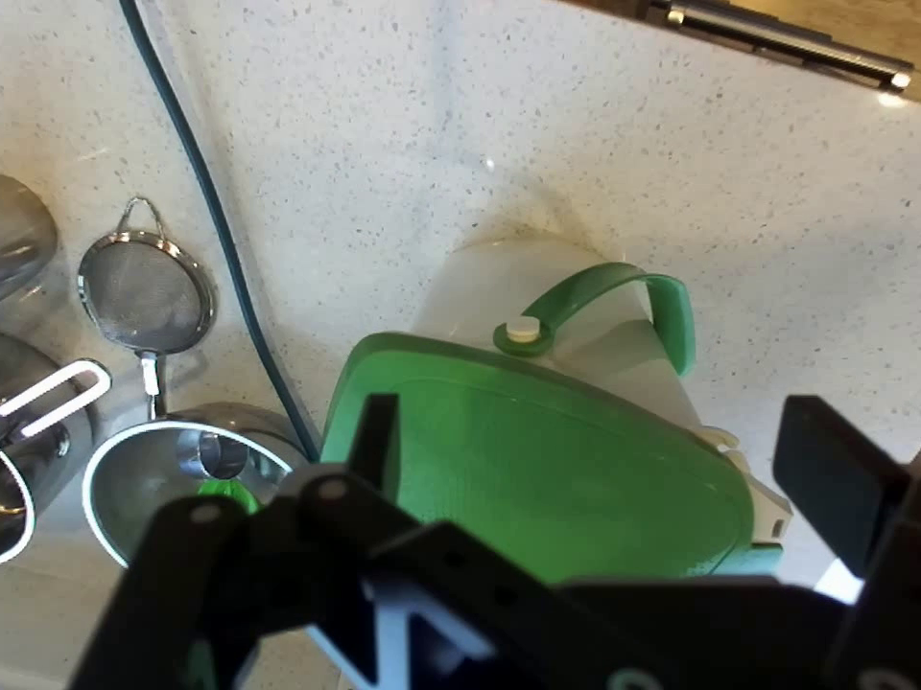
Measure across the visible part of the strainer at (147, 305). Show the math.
True size ≈ 9.1 cm
Opposite edges: (102, 332), (204, 273)
Size in pixels = sqrt((204 - 102)^2 + (332 - 273)^2) = 118 px
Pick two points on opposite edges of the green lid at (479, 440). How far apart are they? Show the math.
True size ≈ 16.7 cm
Opposite edges: (342, 374), (724, 557)
Size in pixels = sqrt((724 - 342)^2 + (557 - 374)^2) = 424 px
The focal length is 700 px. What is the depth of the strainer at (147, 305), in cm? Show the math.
Depth = focal length * true size / size in pixels = 700 * 9.1 / 118 = 54.0 cm
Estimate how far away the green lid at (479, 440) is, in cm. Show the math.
Depth = focal length * true size / size in pixels = 700 * 16.7 / 424 = 27.6 cm
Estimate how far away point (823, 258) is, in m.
0.476
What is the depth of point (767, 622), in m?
0.089
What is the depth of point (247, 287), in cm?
53.2
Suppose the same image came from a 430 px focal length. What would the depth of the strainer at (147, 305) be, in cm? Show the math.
Depth = focal length * true size / size in pixels = 430 * 9.1 / 118 = 33.2 cm
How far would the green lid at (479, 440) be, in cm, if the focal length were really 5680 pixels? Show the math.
Depth = focal length * true size / size in pixels = 5680 * 16.7 / 424 = 223.7 cm
